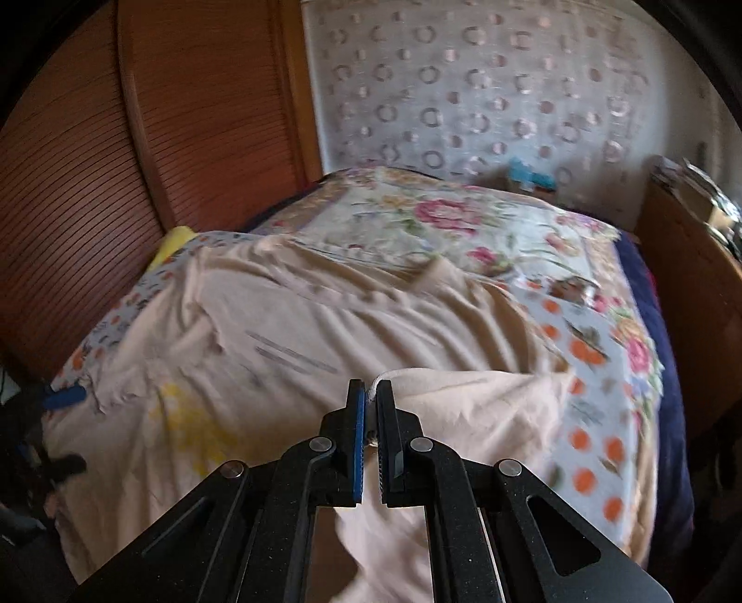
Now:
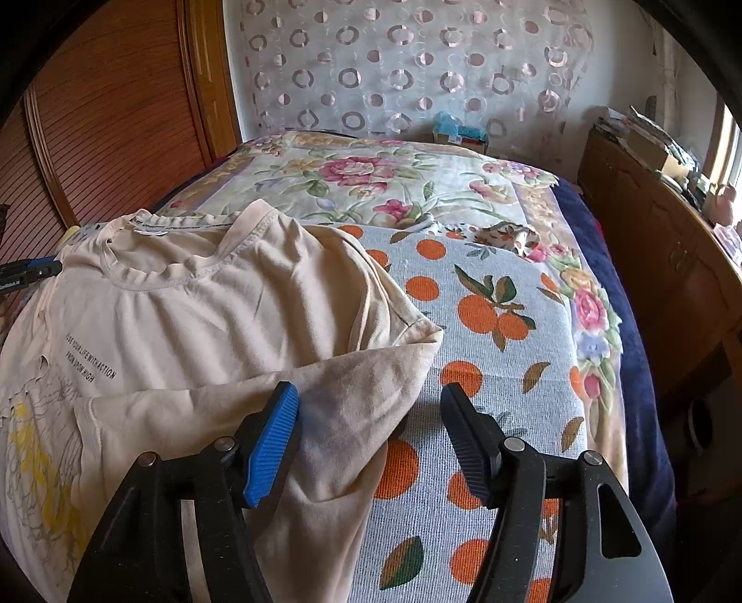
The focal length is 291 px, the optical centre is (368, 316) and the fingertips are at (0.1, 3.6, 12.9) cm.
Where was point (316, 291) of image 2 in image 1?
[496, 327]
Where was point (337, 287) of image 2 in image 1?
[506, 326]
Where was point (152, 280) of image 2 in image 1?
[353, 301]
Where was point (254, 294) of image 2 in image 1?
[453, 323]
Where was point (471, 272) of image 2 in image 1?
[573, 323]
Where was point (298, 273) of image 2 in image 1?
[483, 315]
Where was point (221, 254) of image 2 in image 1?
[416, 292]
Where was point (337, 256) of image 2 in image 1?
[502, 306]
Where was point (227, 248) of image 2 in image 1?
[420, 288]
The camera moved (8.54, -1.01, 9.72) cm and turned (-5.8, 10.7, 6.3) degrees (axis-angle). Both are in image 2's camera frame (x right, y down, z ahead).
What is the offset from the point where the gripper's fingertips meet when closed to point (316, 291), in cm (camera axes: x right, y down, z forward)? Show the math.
In image 1: (496, 327)
Lens distortion: too large to triangulate
Estimated depth ≈ 14.0 cm
Right of the camera = (x − centre x) × depth / focal length = (316 − 368) × 14.0 / 291 = -2.5 cm
Down from the camera = (y − centre y) × depth / focal length = (291 − 316) × 14.0 / 291 = -1.2 cm
Offset = (right, down, depth) − fingertips = (-2.5, -1.2, 14.0) − (0.1, 3.6, 12.9) = (-2.6, -4.8, 1.1) cm
If I closed now, would that point be between the fingertips? no
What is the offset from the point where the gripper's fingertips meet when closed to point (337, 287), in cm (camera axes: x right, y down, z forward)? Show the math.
In image 1: (506, 326)
Lens distortion: too large to triangulate
Estimated depth ≈ 14.2 cm
Right of the camera = (x − centre x) × depth / focal length = (337 − 368) × 14.2 / 291 = -1.5 cm
Down from the camera = (y − centre y) × depth / focal length = (287 − 316) × 14.2 / 291 = -1.4 cm
Offset = (right, down, depth) − fingertips = (-1.5, -1.4, 14.2) − (0.1, 3.6, 12.9) = (-1.6, -5.0, 1.3) cm
If I closed now, would that point be between the fingertips? no
